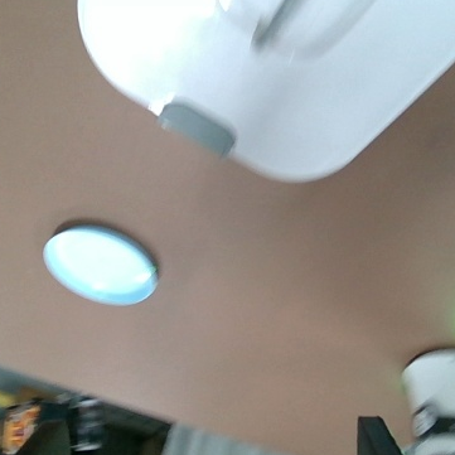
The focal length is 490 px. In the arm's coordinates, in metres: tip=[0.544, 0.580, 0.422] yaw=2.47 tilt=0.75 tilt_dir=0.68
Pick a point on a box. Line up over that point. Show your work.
Box: pixel (293, 83)
Going straight down, the gripper lands at: (302, 51)
Error right in the image ≈ -0.006 m
Error up in the image ≈ -0.026 m
Image right, in the arm's axes = (cos(yaw), sin(yaw)) = (cos(2.47), sin(2.47)) = (-0.783, 0.622)
Image up, in the arm's axes = (-sin(yaw), cos(yaw)) = (-0.622, -0.783)
Move = error right × image right + error up × image up = -0.006 × (-0.783, 0.622) + (-0.026) × (-0.622, -0.783) = (0.021, 0.017) m
Goal = tip + move = (0.544, 0.580) + (0.021, 0.017) = (0.565, 0.597) m
Distance to move = √(0.021² + 0.017²) = 0.027 m
Lined up already (within 0.02 m)? 0.027 ≥ 0.02, so no
